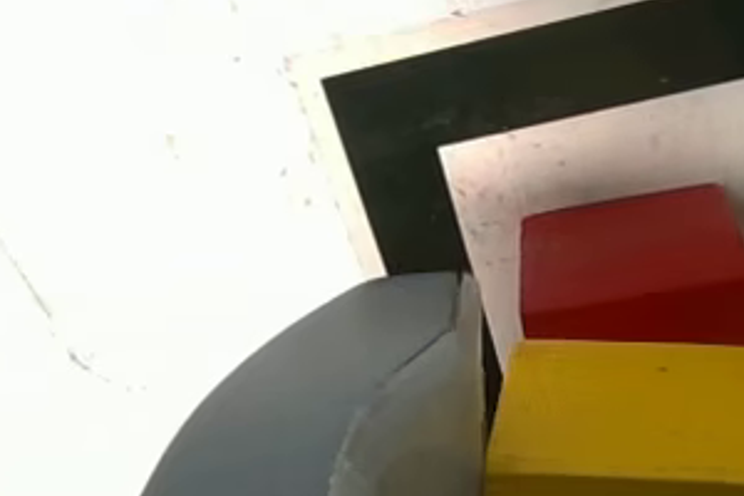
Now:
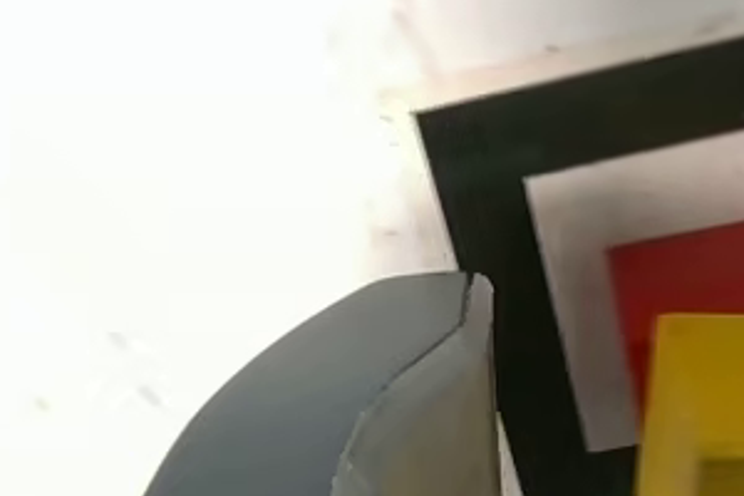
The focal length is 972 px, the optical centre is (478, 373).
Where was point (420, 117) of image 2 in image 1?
[328, 85]
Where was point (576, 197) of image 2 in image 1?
[491, 166]
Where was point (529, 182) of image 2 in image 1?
[443, 151]
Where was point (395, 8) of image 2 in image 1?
out of view
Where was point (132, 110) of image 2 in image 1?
[43, 77]
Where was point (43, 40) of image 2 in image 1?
out of view
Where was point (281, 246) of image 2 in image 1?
[199, 214]
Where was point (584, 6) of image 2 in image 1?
out of view
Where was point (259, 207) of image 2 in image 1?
[174, 174]
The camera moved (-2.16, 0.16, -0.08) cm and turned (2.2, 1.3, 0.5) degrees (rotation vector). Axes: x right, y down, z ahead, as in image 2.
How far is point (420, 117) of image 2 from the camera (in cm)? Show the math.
Match in image 1: (328, 85)
Lens distortion: small
Without the rotation = (328, 85) rotated by (-2.2, -1.3, -0.5) degrees = (305, 126)
Disparity in x = 305 − 420 = -115 px
Pixels from centre = 305 − 478 = -173 px
Depth = (focal length × move right − pixels from centre × move ahead) ÷ disparity = (972 × (-2.16) − (-173) × (-0.08)) ÷ (-115) = (-2099.52 − 13.84) ÷ (-115) = -2113.36 ÷ (-115) = 18.4 cm
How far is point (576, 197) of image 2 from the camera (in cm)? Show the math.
Match in image 1: (491, 166)
Lens distortion: small
Without the rotation = (491, 166) rotated by (-2.2, -1.3, -0.5) degrees = (467, 205)
Disparity in x = 467 − 576 = -109 px
Pixels from centre = 467 − 478 = -11 px
Depth = (focal length × move right − pixels from centre × move ahead) ÷ disparity = (972 × (-2.16) − (-11) × (-0.08)) ÷ (-109) = (-2099.52 − 0.88) ÷ (-109) = -2100.4 ÷ (-109) = 19.3 cm
